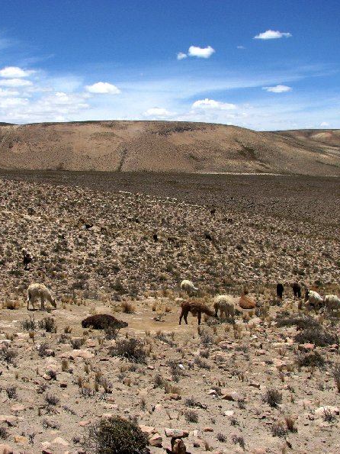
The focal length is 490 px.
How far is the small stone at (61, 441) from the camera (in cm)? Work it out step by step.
Edges: (51, 440), (69, 444)
True span ≈ 29.9 cm
Span in the image = √((69 − 51)² + (444 − 440)²) = 18 px
Distance = focal length × true span / span in the image = 490 × 29.9 / 18 = 813.9 cm
